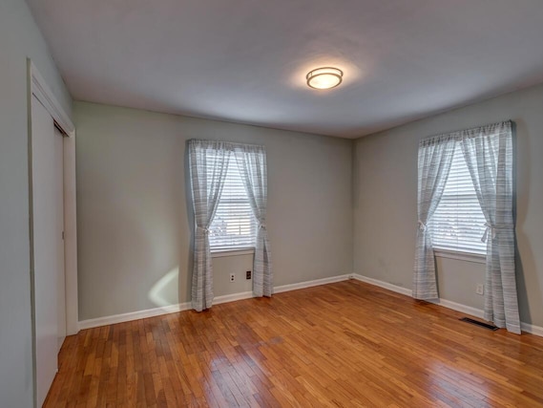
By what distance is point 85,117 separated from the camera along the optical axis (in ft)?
10.7

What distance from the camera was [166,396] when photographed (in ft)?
7.01

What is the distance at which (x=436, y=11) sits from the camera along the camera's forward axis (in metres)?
1.75

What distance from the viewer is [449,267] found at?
3.61 m

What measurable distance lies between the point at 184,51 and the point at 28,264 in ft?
5.64

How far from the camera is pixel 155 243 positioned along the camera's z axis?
3606 mm

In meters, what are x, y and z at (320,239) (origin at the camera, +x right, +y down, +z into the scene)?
(0.79, 0.57, 4.80)

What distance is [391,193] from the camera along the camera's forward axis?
14.3ft

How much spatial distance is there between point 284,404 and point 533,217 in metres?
2.90

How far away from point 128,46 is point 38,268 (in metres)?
1.62

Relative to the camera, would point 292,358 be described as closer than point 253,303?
Yes

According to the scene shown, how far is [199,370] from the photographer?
2442 mm

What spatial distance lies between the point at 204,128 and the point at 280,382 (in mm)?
3002

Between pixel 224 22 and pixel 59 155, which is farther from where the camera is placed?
pixel 59 155

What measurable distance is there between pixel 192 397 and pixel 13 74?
7.27 feet

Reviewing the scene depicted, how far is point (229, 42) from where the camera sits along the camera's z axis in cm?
212

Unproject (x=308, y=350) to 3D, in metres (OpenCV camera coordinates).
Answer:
(0.34, 1.33, 2.70)

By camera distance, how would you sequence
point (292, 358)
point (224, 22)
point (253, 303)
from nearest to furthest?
1. point (224, 22)
2. point (292, 358)
3. point (253, 303)

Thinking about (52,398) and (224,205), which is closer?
(52,398)

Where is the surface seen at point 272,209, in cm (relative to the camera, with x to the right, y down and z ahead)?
(2, 8, 437)

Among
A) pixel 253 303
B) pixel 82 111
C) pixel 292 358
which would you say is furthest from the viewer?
pixel 253 303

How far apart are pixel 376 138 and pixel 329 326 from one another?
292 centimetres

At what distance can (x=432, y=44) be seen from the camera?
6.88 feet
